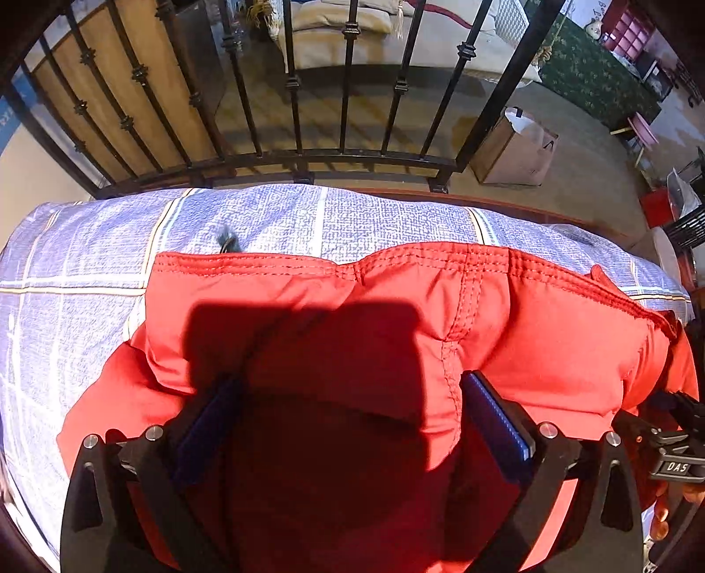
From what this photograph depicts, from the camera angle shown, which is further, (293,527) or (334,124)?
(334,124)

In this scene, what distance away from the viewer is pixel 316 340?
0.118 metres

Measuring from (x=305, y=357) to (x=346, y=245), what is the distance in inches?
4.25

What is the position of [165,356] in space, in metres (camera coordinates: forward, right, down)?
(0.109, -0.093, 0.029)

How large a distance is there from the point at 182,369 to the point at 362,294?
96 millimetres

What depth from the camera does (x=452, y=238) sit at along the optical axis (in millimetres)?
210

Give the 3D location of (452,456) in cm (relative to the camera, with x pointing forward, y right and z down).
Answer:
(10.7, 4.8, 7.6)

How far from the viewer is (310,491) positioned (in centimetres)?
9.5

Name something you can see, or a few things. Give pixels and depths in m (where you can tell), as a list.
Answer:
- bed [308,216]: 0.210 m
- garment [440,318]: 0.117 m
- black iron rail [344,88]
- cardboard box [515,149]: 0.680 m
- pale sofa [396,35]

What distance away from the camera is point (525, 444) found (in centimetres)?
6.0

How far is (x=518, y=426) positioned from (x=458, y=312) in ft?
0.196

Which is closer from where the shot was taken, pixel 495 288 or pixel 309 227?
pixel 495 288

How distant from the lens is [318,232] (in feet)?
0.672

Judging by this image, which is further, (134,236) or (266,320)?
(134,236)

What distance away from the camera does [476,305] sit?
115mm

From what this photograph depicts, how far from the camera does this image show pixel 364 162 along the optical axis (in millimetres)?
749

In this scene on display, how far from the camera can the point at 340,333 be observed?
0.118 m

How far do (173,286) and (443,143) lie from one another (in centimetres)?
102.2
